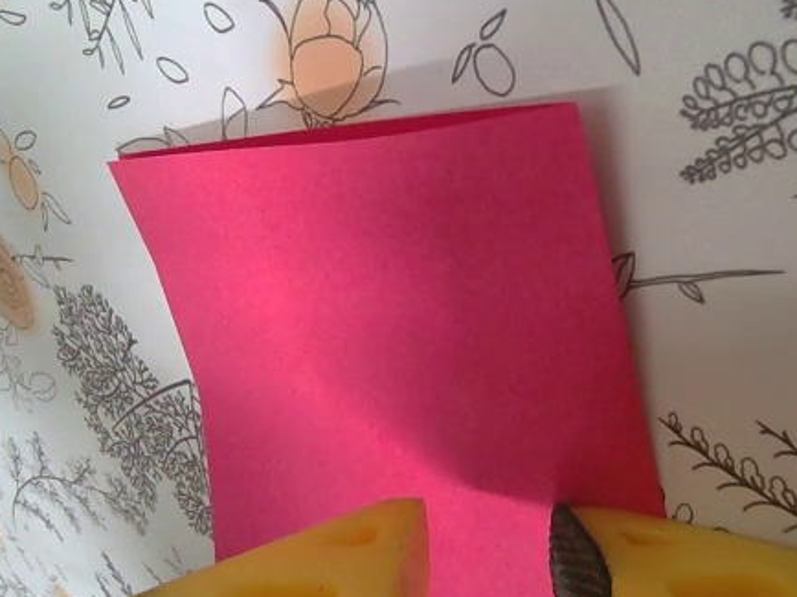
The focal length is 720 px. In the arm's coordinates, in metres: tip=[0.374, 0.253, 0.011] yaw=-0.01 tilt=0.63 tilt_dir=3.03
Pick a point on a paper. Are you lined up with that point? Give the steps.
Paper: pixel (384, 309)
Spot straight below the gripper: (516, 518)
Gap right in the picture ≈ -0.018 m
Gap up in the picture ≈ 0.026 m
Picture right, in the arm's axes = (cos(yaw), sin(yaw)) = (cos(-0.01), sin(-0.01)) = (1.000, -0.010)
Picture up, in the arm's axes = (-sin(yaw), cos(yaw)) = (0.010, 1.000)
Move = gap right × picture right + gap up × picture up = -0.018 × (1.000, -0.010) + 0.026 × (0.010, 1.000) = (-0.018, 0.026) m
New position = tip + move = (0.374, 0.253) + (-0.018, 0.026) = (0.356, 0.279) m
Distance to move = √((-0.018)² + 0.026²) = 0.032 m
Lined up (within 0.02 m)? 0.032 ≥ 0.02, so no
